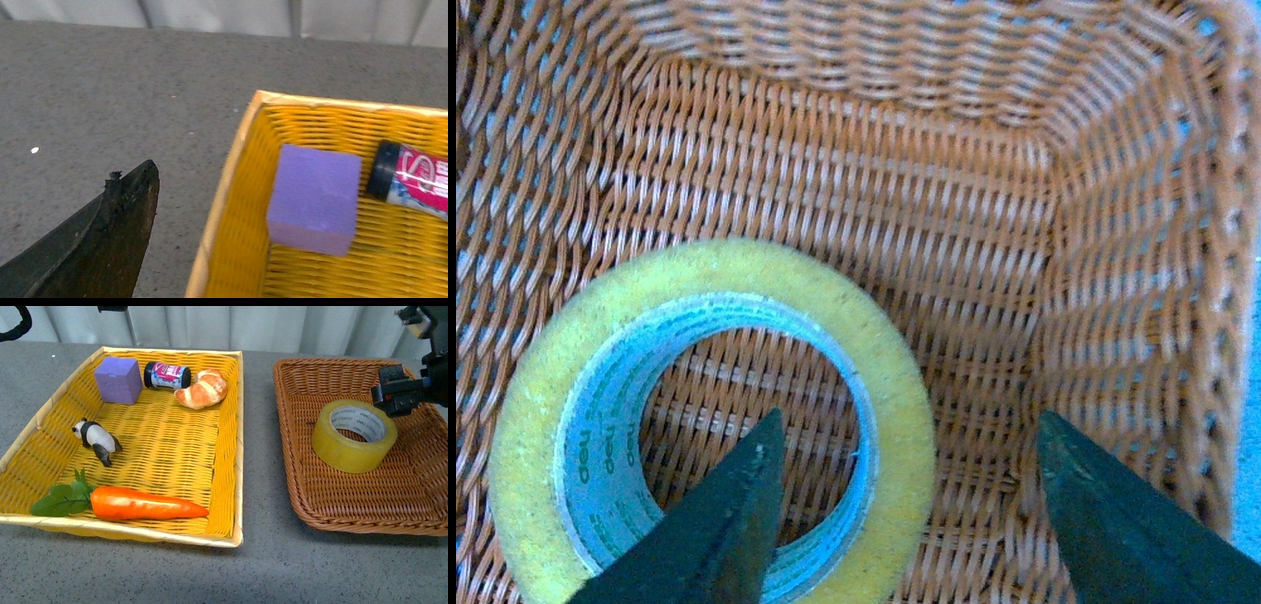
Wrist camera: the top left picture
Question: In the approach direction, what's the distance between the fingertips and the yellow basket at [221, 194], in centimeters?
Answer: 11.2

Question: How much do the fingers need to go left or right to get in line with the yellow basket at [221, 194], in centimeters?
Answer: left 4.6

